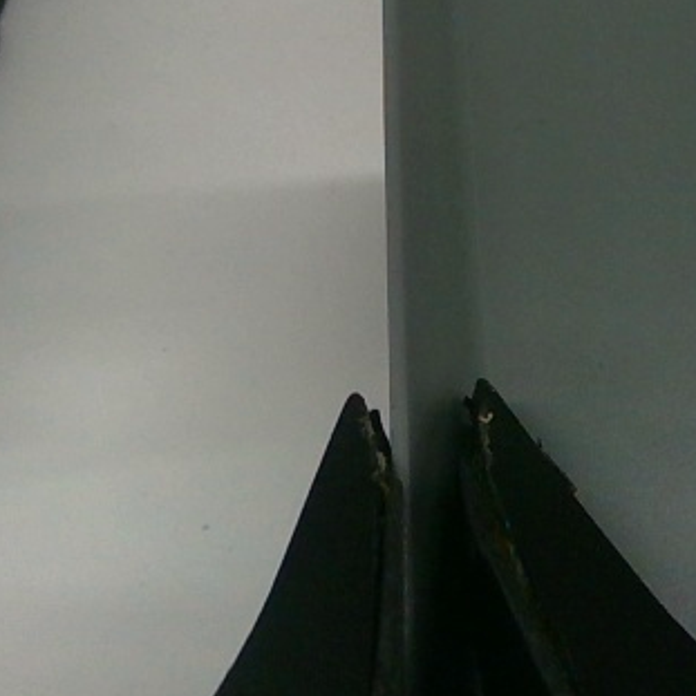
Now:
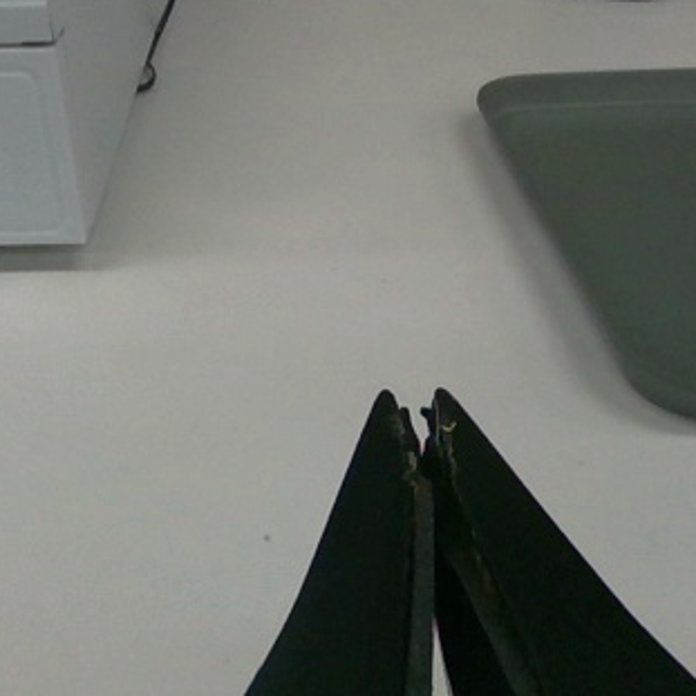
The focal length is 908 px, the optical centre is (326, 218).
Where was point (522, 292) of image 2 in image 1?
hidden
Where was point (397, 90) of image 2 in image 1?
[333, 31]
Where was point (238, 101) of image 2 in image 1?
[97, 88]
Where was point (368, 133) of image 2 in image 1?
[265, 145]
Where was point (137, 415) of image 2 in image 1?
out of view
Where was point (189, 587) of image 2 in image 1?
out of view
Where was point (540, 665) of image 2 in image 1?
on the gripper
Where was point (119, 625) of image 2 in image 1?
out of view
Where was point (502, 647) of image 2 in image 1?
on the gripper
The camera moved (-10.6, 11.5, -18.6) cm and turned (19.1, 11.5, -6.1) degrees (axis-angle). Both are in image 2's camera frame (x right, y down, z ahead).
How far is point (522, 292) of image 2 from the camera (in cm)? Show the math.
Same point in image 1: hidden, so can't triangulate
Depth by eye ≈ 34.7 cm
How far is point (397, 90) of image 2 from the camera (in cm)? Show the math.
Same point in image 1: (333, 31)
Lens distortion: small
Corrected for the turn = (333, 31) rotated by (-19.1, -11.5, 6.1) degrees = (152, 329)
Parallax in x = 152 − 397 = -245 px
Pixels from centre = 152 − 326 = -174 px
Depth = (focal length × move right − pixels from centre × move ahead) ÷ parallax = (908 × (-10.6) − (-174) × (-18.6)) ÷ (-245) = (-9624.8 − 3236.4) ÷ (-245) = -12861.2 ÷ (-245) = 52.5 cm
